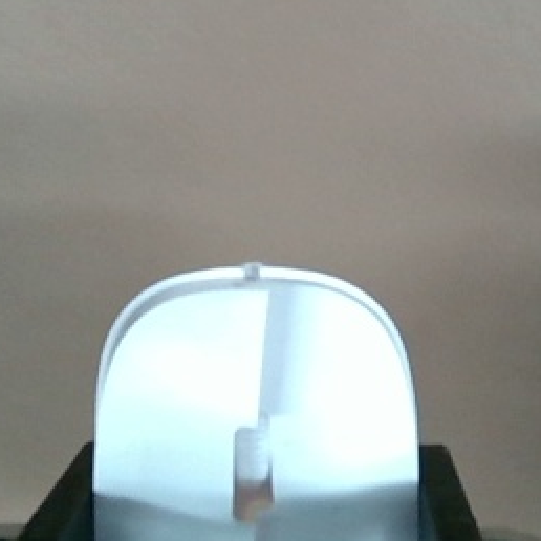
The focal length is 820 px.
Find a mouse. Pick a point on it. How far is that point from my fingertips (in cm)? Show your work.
Where the fingertips would meet: pixel (264, 511), depth ≈ 16.4 cm
Mouse: pixel (258, 435), depth ≈ 13.3 cm
Ahead = object depth - fingertip depth = 13.3 - 16.4 = -3.1 cm
Right of the fingertips ≈ 0.1 cm
Down from the fingertips ≈ -2.4 cm
Total distance = √(ahead² + right² + down²) = √((-3.1)² + 0.1² + (-2.4)²) = 3.9 cm
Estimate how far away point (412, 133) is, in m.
0.29
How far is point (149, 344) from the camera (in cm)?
13.3
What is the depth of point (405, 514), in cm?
13.7
